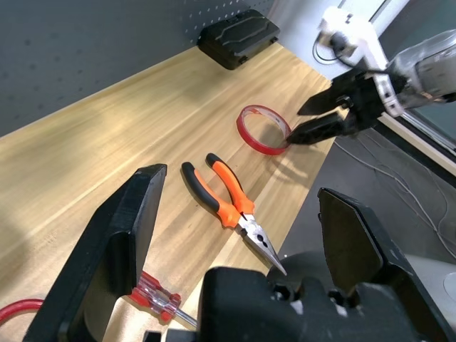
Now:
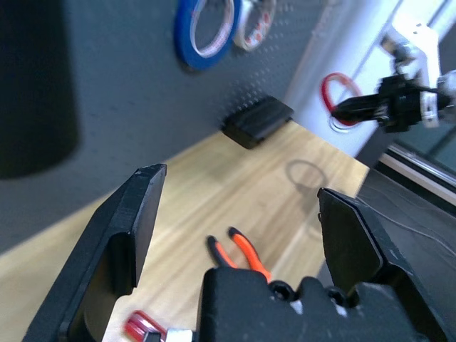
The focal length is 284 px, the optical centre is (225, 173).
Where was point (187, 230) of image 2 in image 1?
[159, 155]
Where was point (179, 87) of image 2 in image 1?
out of view
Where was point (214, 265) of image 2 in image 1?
[191, 195]
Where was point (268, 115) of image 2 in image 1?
[251, 30]
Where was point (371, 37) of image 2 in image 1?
out of view
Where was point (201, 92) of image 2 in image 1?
out of view
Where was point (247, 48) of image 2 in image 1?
out of view
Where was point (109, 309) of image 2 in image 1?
on the gripper
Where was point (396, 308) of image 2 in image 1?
on the gripper
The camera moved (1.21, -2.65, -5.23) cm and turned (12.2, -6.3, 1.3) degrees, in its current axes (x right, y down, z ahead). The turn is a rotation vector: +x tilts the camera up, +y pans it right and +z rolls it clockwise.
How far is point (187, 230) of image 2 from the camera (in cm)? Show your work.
Same point in image 1: (159, 155)
Lens distortion: small
Corrected for the turn = (159, 155) rotated by (-12.2, 6.3, -1.3) degrees = (191, 217)
Disparity in y = 217 - 230 = -13 px
Pixels from centre = 217 - 173 = 44 px
Depth = (focal length · move down - pixels from centre · move ahead) / disparity = (284 · (-2.65) - 44 · (-5.23)) / (-13) = (-752.6 - (-230.12)) / (-13) = -522.48 / (-13) = 40.2 cm
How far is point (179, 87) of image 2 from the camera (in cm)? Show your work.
Same point in image 1: out of view, so can't triangulate
Depth ≈ 36.8 cm
